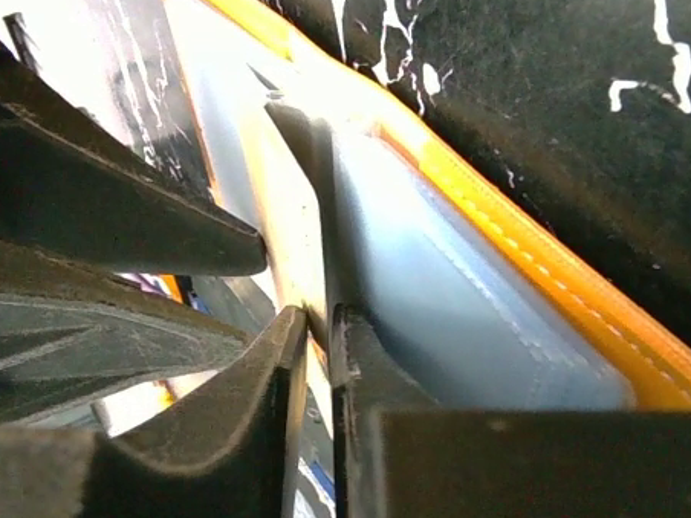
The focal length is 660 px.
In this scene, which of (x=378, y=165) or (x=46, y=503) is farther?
(x=378, y=165)

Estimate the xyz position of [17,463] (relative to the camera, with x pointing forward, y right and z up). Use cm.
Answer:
(3.3, -1.6, -1.0)

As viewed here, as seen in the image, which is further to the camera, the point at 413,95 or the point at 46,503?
the point at 413,95

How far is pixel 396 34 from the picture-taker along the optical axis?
104 mm

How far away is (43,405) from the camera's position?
167mm

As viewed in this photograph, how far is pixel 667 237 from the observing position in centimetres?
7.6

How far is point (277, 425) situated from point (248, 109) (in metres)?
0.082

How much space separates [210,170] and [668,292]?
0.175 m

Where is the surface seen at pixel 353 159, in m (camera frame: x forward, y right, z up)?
(0.118, 0.002, 0.018)

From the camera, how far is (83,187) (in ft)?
0.550

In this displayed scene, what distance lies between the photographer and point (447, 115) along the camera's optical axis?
10.2 centimetres

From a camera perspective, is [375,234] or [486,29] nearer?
[486,29]

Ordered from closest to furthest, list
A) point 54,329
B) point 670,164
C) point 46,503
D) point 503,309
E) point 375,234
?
point 46,503
point 670,164
point 503,309
point 375,234
point 54,329

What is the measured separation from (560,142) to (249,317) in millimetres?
219

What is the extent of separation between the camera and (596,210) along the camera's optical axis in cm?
8.3

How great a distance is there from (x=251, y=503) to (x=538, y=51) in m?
0.061

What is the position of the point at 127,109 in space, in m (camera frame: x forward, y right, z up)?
(0.322, -0.106, 0.073)

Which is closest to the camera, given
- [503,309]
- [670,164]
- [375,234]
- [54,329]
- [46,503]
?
[46,503]

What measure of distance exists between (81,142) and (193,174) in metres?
0.102

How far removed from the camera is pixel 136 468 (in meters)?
0.039

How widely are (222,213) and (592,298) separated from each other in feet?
0.376

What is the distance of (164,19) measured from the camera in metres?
0.210

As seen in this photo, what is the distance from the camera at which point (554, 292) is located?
8.9 cm
